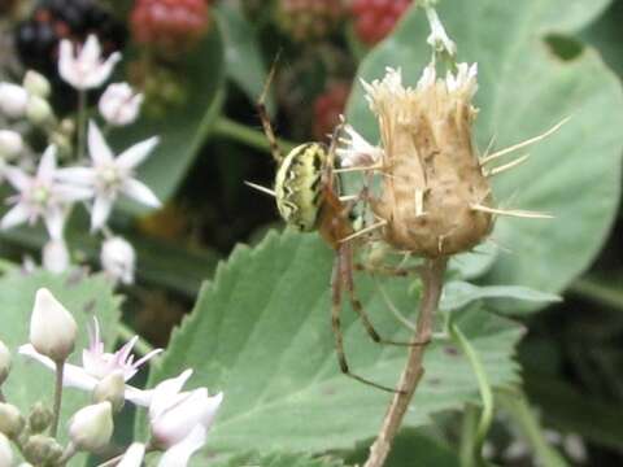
**For this image, determine the depth of the brown dried plant husk at (430, 170). Tell me briefly.**
Maybe 0.219 m.

**Which of these two is further from the camera: the green leaf at (299, 352), the pink tinged flower at (100, 366)? Answer in a sentence.**
I think the green leaf.

**Compare the depth of the point at (235, 62) and the point at (264, 318); which is closer to the camera? Tell me briefly.**
The point at (264, 318), it seems.

**Is the point at (177, 401) in front of the point at (122, 169), as seen from the camera? Reply YES or NO.**
YES

**What's the distance from my viewpoint to the spider at (322, 215)? Answer in a sentence.**
The spider at (322, 215) sits about 0.238 m away.

**Tell me the distance between the pink tinged flower at (100, 366) and the green leaf at (299, 352). Tell me briefly.**
~0.052 m

**Work out how far the spider at (322, 215) is from the brown dried plant husk at (430, 170). Tell me briefly.**
0.022 m or so.

**Give the 3D distance separating the point at (235, 62) and the point at (177, 401). Tell me briefly.**
approx 0.148 m

